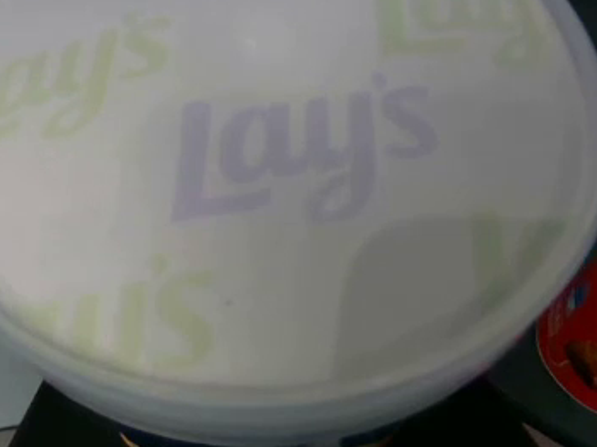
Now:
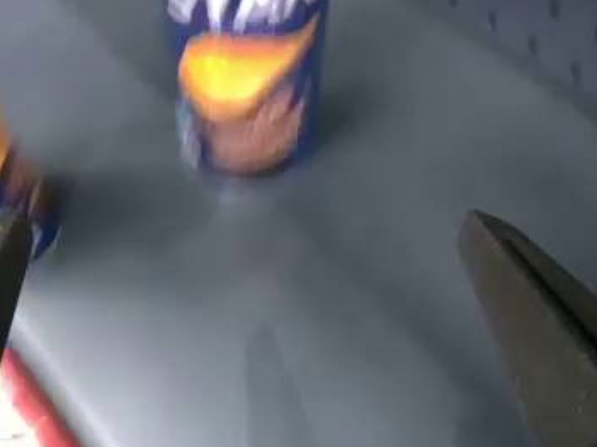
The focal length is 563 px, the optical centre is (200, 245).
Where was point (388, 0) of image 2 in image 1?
out of view
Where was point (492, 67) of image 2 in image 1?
out of view
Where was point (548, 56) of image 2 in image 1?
out of view
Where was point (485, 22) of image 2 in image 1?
out of view
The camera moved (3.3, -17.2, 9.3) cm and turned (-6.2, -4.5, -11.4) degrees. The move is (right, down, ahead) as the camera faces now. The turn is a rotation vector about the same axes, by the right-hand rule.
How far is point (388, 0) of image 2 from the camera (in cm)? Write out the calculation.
Same point in image 1: out of view, so can't triangulate
Depth by eye ≈ 31.6 cm
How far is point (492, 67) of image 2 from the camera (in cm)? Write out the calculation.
Same point in image 1: out of view, so can't triangulate
Depth by eye ≈ 29.5 cm
